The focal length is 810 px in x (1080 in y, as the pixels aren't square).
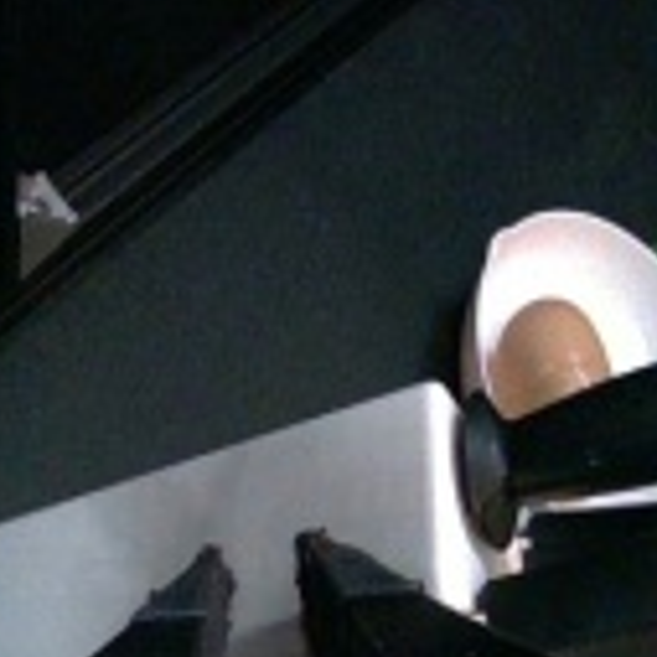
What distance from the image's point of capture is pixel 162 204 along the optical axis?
0.293 m

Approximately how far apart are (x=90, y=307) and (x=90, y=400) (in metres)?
0.026

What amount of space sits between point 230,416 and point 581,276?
0.150 m

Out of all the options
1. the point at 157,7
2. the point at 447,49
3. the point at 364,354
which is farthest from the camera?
the point at 447,49

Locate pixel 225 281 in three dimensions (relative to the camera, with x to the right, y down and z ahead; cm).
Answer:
(-3.8, -1.2, 29.3)

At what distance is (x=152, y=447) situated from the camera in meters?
0.259

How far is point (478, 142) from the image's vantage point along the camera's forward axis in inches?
14.49

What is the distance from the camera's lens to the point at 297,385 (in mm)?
288

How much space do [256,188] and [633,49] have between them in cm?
22.3

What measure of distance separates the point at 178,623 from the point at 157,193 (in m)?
0.194

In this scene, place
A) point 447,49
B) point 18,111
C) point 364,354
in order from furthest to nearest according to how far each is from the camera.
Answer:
1. point 447,49
2. point 364,354
3. point 18,111

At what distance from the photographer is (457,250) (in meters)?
0.340

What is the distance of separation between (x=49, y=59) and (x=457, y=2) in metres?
0.227

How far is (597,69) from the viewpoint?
416mm

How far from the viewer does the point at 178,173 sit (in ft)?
0.961

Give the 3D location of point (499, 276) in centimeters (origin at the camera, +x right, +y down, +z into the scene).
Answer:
(6.3, -1.4, 31.7)

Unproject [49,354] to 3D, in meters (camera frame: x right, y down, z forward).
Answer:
(-0.092, 0.006, 0.258)

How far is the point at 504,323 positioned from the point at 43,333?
0.168m

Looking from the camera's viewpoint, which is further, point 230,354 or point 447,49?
point 447,49

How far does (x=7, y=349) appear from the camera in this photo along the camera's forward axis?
253 millimetres

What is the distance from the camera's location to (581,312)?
12.16 inches

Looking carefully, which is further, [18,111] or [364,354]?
[364,354]
